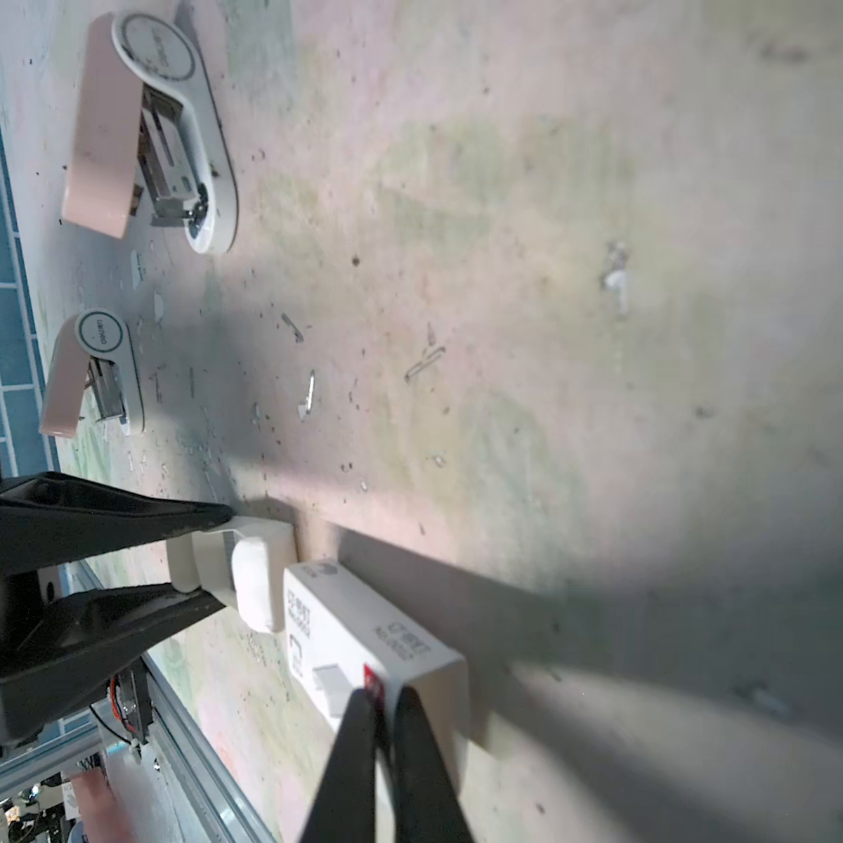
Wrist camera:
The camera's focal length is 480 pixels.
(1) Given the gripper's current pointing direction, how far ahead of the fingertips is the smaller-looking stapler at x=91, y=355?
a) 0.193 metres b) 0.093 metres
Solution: a) 0.193 metres
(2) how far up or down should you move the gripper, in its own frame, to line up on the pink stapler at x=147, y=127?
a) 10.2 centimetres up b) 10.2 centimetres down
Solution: a) 10.2 centimetres up
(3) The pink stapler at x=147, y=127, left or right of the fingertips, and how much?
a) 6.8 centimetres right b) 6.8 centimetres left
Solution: b) 6.8 centimetres left
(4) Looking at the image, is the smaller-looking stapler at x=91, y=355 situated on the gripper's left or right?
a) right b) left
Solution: b) left
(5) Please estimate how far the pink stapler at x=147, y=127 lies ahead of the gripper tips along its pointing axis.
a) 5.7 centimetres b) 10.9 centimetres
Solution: b) 10.9 centimetres
